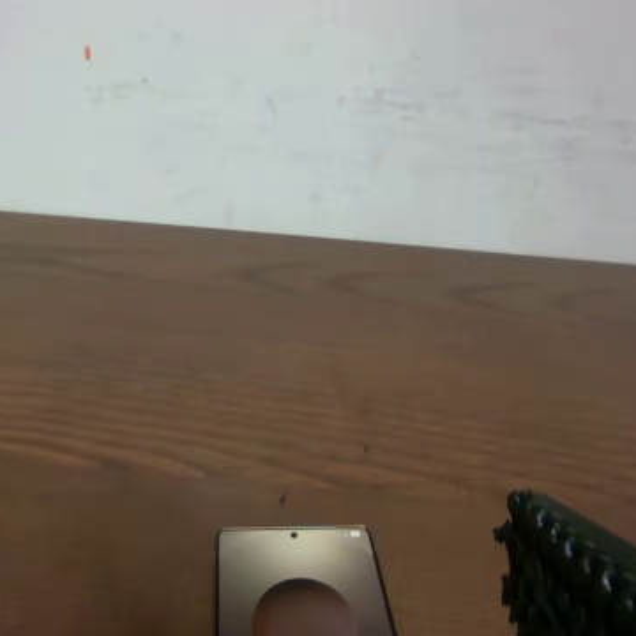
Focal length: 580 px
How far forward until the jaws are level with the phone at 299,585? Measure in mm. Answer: 111
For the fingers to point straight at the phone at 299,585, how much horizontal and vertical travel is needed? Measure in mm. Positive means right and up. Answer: [21, -153]
